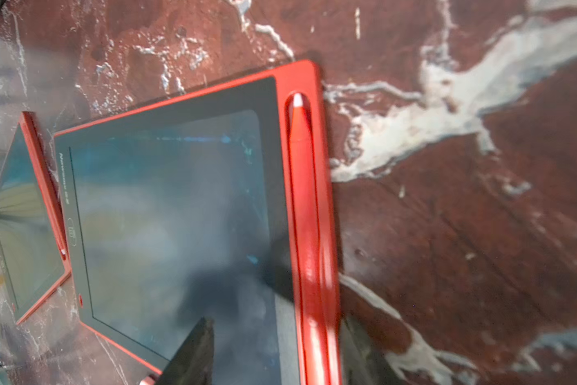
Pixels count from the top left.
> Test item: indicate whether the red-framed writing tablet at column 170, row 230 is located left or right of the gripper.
left
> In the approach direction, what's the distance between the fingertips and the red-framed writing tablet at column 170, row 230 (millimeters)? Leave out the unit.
52
